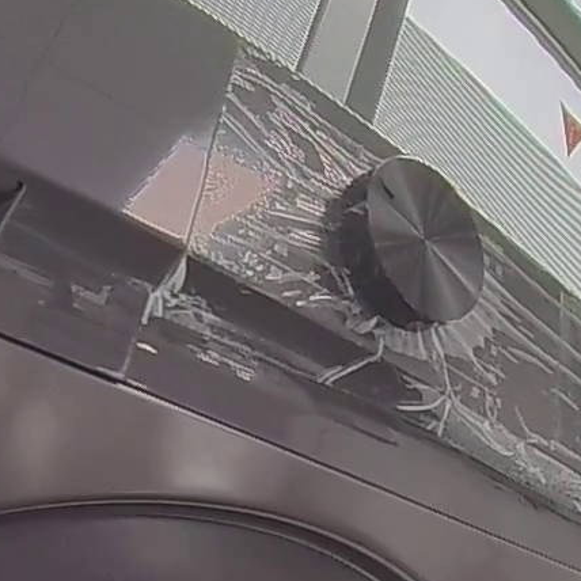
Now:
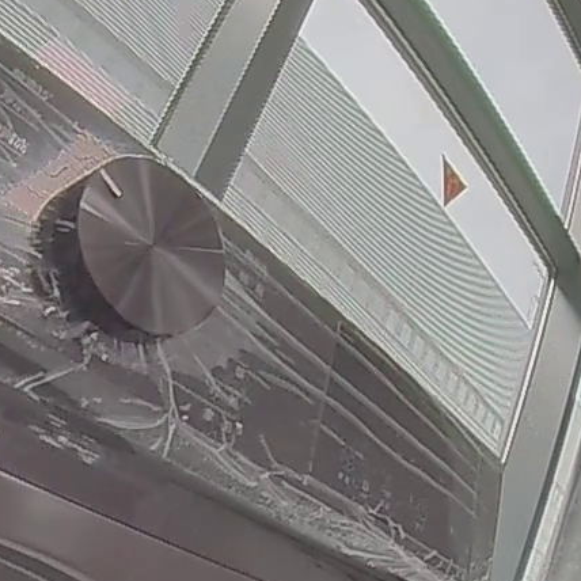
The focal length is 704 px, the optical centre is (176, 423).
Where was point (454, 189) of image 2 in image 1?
[574, 138]
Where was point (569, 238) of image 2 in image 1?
out of view
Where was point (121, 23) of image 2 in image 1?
[231, 9]
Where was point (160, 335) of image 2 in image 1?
[436, 322]
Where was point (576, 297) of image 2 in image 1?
out of view
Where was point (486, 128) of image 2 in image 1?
out of view
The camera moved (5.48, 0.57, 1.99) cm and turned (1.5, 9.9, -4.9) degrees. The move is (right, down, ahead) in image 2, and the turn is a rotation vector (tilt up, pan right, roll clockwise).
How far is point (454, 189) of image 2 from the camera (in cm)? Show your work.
Match in image 1: (574, 138)
Lens distortion: too large to triangulate
Estimated depth ≈ 169.1 cm
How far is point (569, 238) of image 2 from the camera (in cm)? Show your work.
Match in image 1: out of view, so can't triangulate
Estimated depth ≈ 203.7 cm
